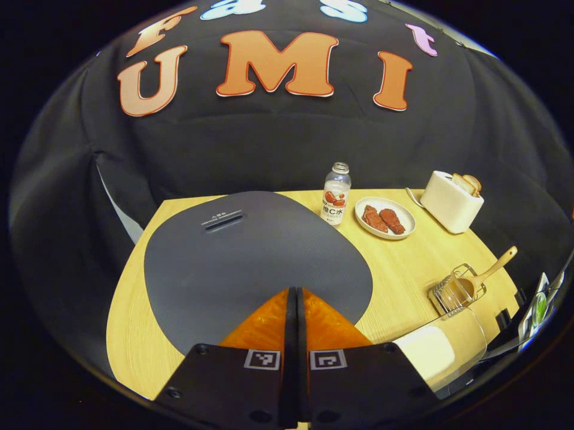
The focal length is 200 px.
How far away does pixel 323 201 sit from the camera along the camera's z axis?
470 mm

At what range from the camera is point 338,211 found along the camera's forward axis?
462 mm

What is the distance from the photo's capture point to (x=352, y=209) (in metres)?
0.60

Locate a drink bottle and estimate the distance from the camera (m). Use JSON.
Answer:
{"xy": [336, 194], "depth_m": 0.434}

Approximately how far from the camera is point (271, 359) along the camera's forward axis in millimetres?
59

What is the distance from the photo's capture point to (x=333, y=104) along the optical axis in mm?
504

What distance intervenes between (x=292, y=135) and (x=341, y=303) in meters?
0.57

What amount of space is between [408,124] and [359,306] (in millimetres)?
752

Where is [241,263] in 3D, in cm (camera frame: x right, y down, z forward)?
(-4.5, 5.5, 18.3)

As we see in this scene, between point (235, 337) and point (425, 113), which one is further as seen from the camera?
point (425, 113)

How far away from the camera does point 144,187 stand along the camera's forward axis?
0.74 metres

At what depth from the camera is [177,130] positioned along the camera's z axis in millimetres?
520

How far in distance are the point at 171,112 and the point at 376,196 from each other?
82.4 cm

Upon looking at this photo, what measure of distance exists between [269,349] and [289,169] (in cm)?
64.7

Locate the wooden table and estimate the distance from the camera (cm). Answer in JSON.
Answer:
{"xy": [405, 269], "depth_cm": 38.2}

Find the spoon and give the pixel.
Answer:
[491, 272]

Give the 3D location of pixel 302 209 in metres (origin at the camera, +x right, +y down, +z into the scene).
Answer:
(0.020, -0.007, 0.246)

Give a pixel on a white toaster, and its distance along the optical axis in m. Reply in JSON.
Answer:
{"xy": [450, 200], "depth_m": 0.460}

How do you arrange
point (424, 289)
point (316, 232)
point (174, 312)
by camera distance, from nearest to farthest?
point (174, 312)
point (316, 232)
point (424, 289)

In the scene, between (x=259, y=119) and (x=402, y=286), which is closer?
(x=402, y=286)

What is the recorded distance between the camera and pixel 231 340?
0.08 m

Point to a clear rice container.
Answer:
(435,353)
